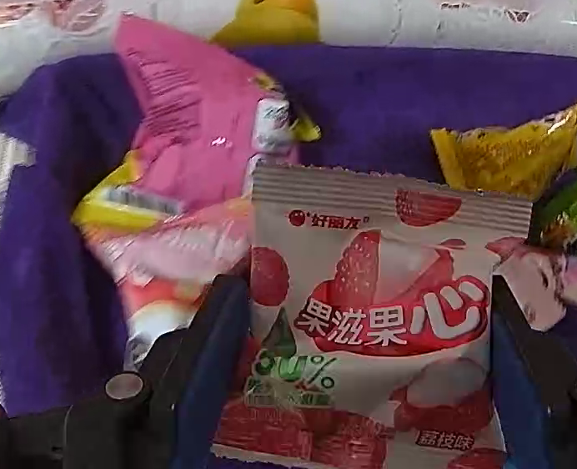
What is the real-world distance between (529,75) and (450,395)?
9.61 inches

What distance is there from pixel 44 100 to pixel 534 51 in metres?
0.273

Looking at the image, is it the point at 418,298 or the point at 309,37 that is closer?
the point at 418,298

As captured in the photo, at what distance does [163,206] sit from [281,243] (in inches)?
4.08

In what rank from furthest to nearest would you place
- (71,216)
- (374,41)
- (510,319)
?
(374,41) → (71,216) → (510,319)

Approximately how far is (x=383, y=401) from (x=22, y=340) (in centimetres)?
13.1

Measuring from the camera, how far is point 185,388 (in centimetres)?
8.2

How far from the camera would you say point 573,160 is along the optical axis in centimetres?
24.3

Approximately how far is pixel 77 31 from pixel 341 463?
20.9 cm

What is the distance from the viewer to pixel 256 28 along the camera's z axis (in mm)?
229

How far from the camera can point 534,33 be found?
26.0 cm

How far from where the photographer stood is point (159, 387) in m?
0.082

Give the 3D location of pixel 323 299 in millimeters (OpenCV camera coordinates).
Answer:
(7, 13, 105)

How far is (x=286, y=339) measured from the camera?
106 mm

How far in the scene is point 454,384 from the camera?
0.100 meters

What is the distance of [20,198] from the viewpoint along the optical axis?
18.9 centimetres

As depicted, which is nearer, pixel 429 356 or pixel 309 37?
pixel 429 356

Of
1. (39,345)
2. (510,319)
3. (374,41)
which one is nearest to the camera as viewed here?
(510,319)

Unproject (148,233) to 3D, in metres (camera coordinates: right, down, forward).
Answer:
(-0.051, 0.001, 0.180)

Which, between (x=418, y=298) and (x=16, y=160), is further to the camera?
(x=16, y=160)

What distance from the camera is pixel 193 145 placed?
192mm

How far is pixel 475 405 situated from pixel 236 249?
0.106m

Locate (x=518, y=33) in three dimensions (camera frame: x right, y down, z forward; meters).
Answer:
(0.132, -0.114, 0.259)
